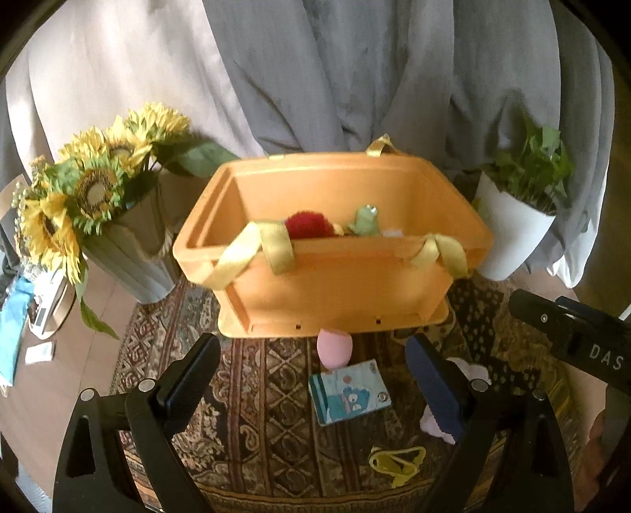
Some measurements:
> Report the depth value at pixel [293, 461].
18.2 cm.
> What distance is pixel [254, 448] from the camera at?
19.0 cm.
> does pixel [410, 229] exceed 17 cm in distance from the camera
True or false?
True.
